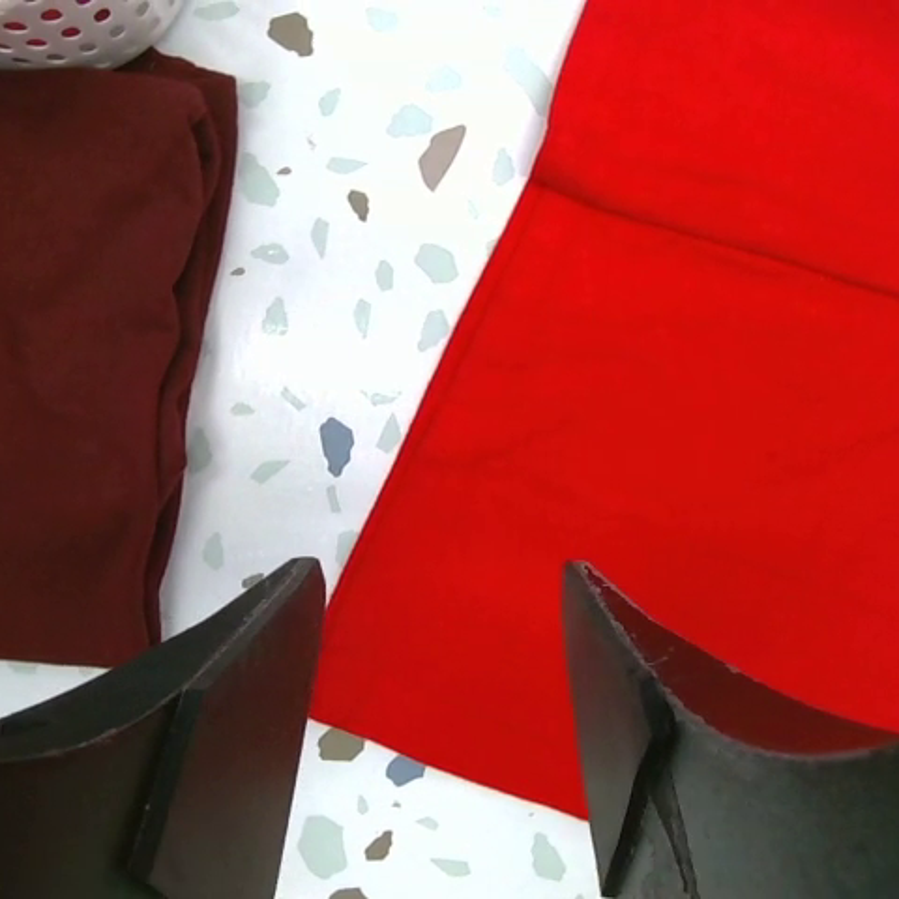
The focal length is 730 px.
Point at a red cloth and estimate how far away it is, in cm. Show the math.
Pixel: (49, 205)
Edges: (52, 72), (52, 660)
Size in the image = 660 - 72 = 588 px
Actual size ≈ 20.7 cm
Depth = focal length * actual size / size in the image = 730 * 20.7 / 588 = 25.7 cm
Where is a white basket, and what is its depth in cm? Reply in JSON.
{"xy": [32, 32], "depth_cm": 22.7}
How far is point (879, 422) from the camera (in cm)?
28.0
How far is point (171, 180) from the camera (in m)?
0.25
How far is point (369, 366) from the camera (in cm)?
27.5
